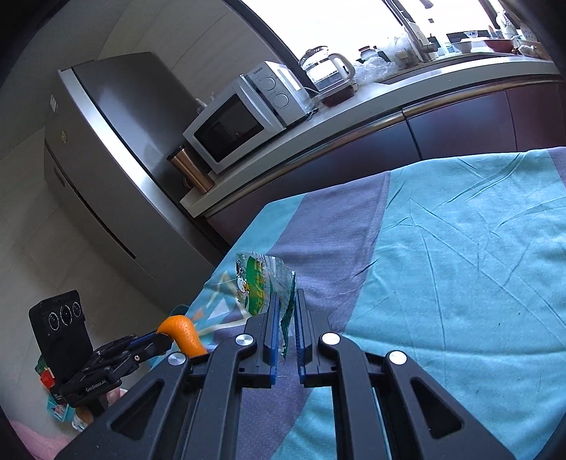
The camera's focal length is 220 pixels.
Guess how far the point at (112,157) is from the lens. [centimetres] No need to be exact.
approx. 53 cm
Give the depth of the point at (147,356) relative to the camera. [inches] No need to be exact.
approx. 6 in
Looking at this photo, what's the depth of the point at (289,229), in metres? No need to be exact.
approx. 0.34 m
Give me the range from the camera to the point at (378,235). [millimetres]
approx. 221 mm
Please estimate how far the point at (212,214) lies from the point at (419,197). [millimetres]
approx. 662 mm
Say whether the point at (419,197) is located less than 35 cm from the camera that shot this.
yep
